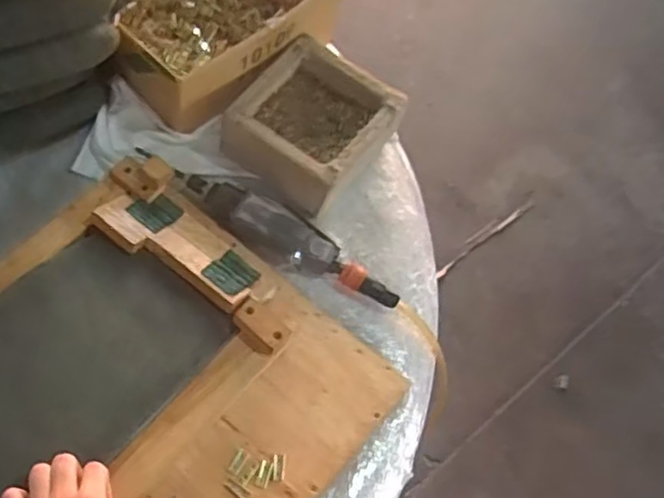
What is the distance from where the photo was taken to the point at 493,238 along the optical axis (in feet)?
6.080

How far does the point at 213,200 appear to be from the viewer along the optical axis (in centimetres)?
78.5

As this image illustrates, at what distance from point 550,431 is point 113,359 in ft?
4.417

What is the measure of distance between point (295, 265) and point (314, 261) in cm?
2.3

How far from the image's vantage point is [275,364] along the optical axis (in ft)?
2.374

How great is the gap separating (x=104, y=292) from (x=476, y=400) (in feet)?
3.846

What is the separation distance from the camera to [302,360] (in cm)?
73.2

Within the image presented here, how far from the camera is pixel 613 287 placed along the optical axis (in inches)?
70.18

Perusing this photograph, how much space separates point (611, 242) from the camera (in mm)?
1943

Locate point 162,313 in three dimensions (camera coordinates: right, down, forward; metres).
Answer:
(-0.179, 0.069, 0.662)

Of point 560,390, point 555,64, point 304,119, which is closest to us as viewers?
point 304,119

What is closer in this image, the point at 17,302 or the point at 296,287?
the point at 17,302

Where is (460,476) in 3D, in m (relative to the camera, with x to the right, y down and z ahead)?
(0.288, 0.535, 1.558)

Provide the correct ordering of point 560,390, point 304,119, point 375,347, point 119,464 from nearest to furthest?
point 119,464 → point 375,347 → point 304,119 → point 560,390

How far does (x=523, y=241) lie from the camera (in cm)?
186.0

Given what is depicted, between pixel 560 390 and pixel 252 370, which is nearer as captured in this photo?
pixel 252 370

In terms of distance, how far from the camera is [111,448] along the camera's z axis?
0.589m

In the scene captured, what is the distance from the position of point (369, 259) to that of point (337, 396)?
188 mm

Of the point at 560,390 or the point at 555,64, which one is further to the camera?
the point at 555,64

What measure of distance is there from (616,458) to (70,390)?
1.441m

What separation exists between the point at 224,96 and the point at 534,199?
1.245m

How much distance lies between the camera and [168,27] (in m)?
0.892

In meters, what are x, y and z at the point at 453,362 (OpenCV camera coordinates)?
(0.276, 0.280, 1.628)
